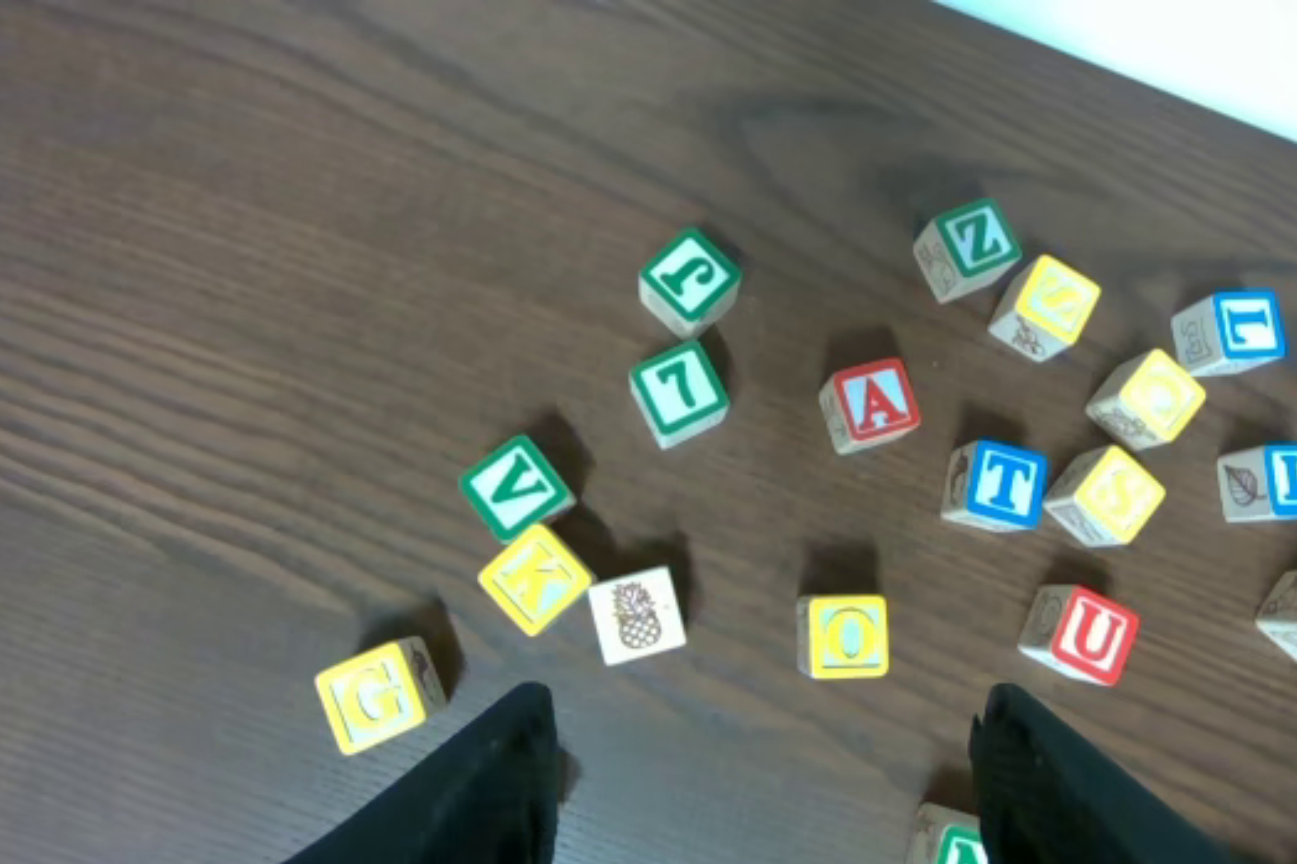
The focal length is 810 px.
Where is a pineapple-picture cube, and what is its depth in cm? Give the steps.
Location: (632, 602)
Edge pixels: (597, 626), (676, 605)
Span in pixels = √((676 - 597)² + (626 - 605)²) = 82 px
Real span ≈ 2.9 cm
Depth = focal length × real span / span in pixels = 810 × 2.9 / 82 = 28.6 cm
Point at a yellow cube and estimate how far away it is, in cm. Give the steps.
Location: (538, 578)
Edge pixels: (504, 610), (565, 549)
Span in pixels = √((565 - 504)² + (610 - 549)²) = 86 px
Real span ≈ 3.1 cm
Depth = focal length × real span / span in pixels = 810 × 3.1 / 86 = 29.2 cm
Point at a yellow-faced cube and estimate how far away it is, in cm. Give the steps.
Location: (1147, 399)
Edge pixels: (1114, 434), (1183, 366)
Span in pixels = √((1183 - 1114)² + (434 - 366)²) = 97 px
Real span ≈ 3.9 cm
Depth = focal length × real span / span in pixels = 810 × 3.9 / 97 = 32.6 cm
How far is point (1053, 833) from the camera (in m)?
0.073
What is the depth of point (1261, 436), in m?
0.371
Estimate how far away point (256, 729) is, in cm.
29.9
